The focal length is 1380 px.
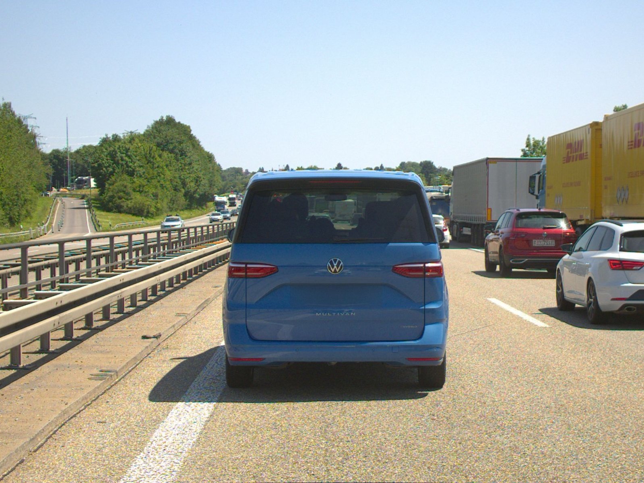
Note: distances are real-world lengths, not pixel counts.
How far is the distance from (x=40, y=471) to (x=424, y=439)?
257 centimetres

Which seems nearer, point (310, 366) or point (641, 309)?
point (310, 366)

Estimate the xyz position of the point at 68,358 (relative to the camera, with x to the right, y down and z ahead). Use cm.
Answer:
(-246, 113, 1340)

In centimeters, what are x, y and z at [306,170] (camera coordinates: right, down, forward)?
(-13, -58, 1149)

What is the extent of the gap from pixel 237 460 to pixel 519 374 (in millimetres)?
4960

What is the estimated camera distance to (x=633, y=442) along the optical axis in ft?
29.7

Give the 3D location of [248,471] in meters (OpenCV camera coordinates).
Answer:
(-0.43, 1.36, 8.21)

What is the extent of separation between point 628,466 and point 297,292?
3491mm

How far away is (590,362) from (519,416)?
3.93m

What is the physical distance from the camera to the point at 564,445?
9041 millimetres

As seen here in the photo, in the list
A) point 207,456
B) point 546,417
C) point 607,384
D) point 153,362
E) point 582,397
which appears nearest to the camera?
point 207,456

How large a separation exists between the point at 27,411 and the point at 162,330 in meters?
6.42

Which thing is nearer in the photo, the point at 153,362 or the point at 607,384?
the point at 607,384

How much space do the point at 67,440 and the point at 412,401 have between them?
3.04 metres

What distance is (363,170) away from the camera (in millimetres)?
11405

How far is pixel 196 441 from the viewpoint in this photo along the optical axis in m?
9.07

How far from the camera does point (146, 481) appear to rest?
7790 mm

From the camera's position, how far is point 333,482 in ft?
25.5

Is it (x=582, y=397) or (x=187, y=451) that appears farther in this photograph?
(x=582, y=397)

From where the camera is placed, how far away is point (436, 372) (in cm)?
1108

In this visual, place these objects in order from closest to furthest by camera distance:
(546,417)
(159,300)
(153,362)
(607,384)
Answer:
1. (546,417)
2. (607,384)
3. (153,362)
4. (159,300)

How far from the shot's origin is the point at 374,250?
35.5ft

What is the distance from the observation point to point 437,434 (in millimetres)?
9364
